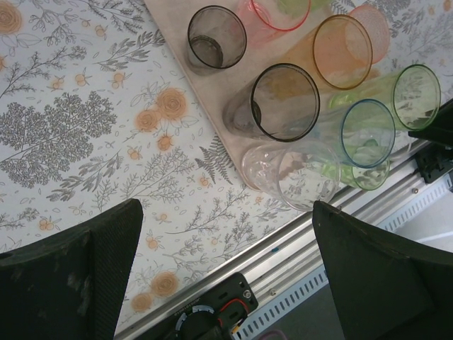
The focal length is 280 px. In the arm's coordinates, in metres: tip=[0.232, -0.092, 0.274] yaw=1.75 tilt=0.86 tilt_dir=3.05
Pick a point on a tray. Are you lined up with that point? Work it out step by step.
Tray: at (214, 88)
Spot straight below the gripper: (174, 173)
Offset right in the image ≈ 0.060 m
Offset up in the image ≈ 0.125 m
Image right, in the arm's axes = (cos(yaw), sin(yaw)) = (cos(1.75), sin(1.75)) = (-0.178, 0.984)
Image up, in the arm's axes = (-sin(yaw), cos(yaw)) = (-0.984, -0.178)
Move = offset right × image right + offset up × image up = 0.060 × (-0.178, 0.984) + 0.125 × (-0.984, -0.178) = (-0.134, 0.037) m
Goal = tip + move = (0.232, -0.092) + (-0.134, 0.037) = (0.098, -0.055) m
Length of the move = √((-0.134)² + 0.037²) = 0.139 m
Lined up (within 0.02 m)? 0.139 ≥ 0.02, so no
